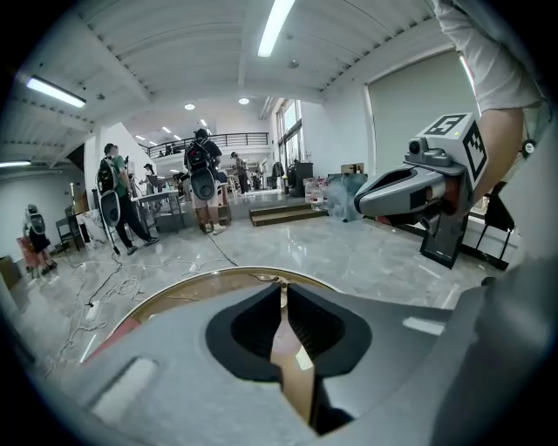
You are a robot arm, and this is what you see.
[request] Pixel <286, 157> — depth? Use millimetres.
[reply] Roughly 6113 mm.
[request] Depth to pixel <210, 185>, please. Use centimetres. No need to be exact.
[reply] Looks like 169 cm.
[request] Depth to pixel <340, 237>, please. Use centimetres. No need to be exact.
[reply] Roughly 156 cm.
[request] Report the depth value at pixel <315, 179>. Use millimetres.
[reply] Depth: 2784 mm.
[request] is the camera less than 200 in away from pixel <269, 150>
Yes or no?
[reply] No.
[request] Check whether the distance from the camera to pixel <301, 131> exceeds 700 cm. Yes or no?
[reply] No.
